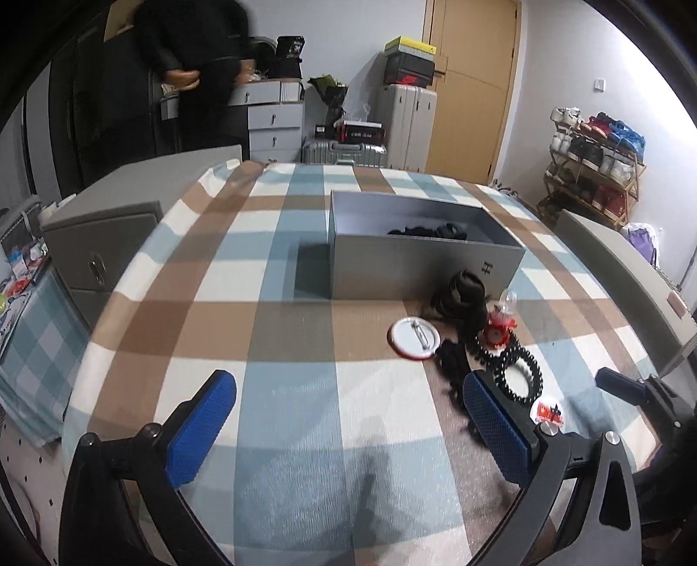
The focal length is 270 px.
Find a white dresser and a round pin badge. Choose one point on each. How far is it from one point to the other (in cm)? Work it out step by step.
White dresser: at (274, 102), depth ≈ 125.5 cm
Round pin badge: at (414, 338), depth ≈ 20.3 cm
Difference across the image ≈ 130.2 cm
Depth difference = 125.5 − 20.3 = 105.2 cm
Total distance = √(difference across the image² + depth difference²) = √(130.2² + 105.2²) = 167.4 cm
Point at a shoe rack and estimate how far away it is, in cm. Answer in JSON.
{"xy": [543, 203], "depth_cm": 138.0}
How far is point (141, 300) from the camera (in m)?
0.207
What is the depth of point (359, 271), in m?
0.214
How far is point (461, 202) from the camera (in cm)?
46.7
